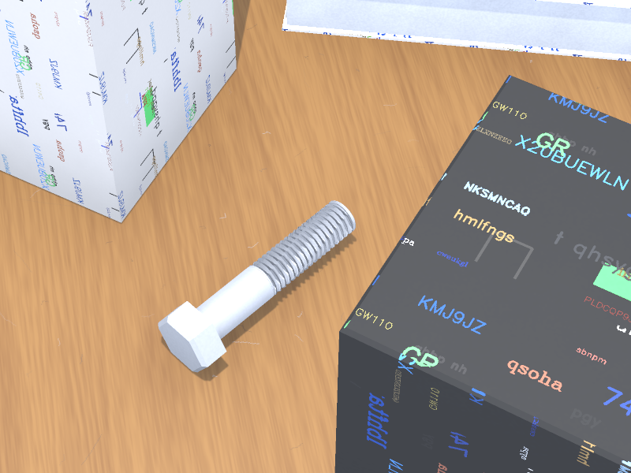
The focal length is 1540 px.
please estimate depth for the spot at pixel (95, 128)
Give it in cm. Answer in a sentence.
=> In camera coordinates, the spot at pixel (95, 128) has a depth of 45.4 centimetres.
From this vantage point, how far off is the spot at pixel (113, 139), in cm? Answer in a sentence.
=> The depth of the spot at pixel (113, 139) is 45.9 centimetres.
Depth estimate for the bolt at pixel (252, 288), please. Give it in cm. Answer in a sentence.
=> In this image, the depth of the bolt at pixel (252, 288) is roughly 45.7 centimetres.
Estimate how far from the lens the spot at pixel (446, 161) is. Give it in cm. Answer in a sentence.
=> The depth of the spot at pixel (446, 161) is 50.5 centimetres.
